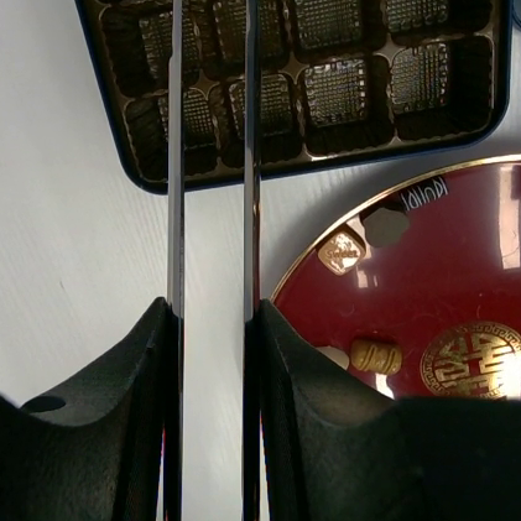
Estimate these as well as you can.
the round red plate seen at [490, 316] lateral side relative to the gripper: Right
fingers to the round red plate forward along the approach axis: 8 centimetres
